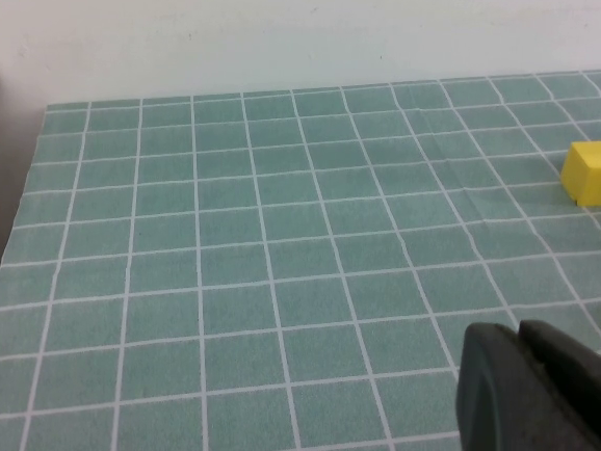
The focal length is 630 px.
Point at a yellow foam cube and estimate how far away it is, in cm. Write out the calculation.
Pixel: (581, 173)
Edge pixels: (581, 142), (581, 205)
Apparent size = 205 - 142 = 63 px
Real size ~ 4.8 cm
Depth = focal length * real size / apparent size = 630 * 4.8 / 63 = 48.0 cm
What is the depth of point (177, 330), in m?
0.40
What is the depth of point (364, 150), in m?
0.56
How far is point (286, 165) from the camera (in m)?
0.54
